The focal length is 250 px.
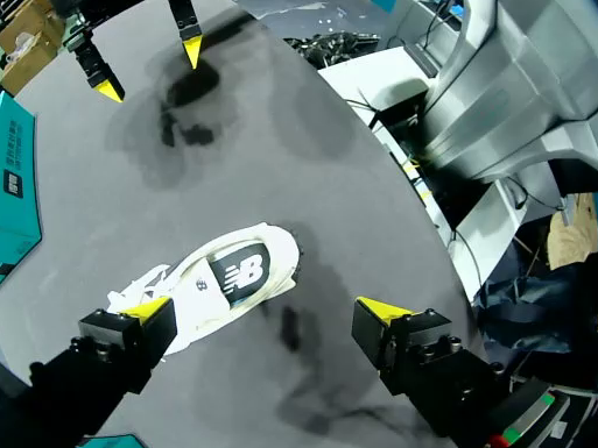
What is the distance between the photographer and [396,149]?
609 mm

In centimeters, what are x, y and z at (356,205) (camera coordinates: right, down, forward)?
(8.3, -2.6, 35.1)

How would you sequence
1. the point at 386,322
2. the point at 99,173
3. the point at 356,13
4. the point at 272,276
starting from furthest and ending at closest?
the point at 356,13 → the point at 99,173 → the point at 272,276 → the point at 386,322

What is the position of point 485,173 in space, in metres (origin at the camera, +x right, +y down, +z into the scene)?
(0.528, -0.130, 0.536)

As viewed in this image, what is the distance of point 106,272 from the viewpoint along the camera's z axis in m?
0.284

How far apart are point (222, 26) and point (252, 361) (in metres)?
0.642

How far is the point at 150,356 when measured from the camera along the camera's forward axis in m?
0.068

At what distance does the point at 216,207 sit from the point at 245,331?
173mm

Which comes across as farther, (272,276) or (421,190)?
(421,190)

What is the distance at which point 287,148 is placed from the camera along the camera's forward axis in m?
0.355

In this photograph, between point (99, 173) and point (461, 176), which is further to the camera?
point (461, 176)

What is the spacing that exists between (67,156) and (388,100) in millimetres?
848

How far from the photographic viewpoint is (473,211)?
0.630 m

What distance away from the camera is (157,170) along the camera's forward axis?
1.064 feet

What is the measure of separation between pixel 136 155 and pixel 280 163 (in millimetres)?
235

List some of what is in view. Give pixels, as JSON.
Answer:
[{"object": "white shoe", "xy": [218, 285]}]

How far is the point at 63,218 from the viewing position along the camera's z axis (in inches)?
11.20

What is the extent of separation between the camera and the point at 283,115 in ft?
1.198
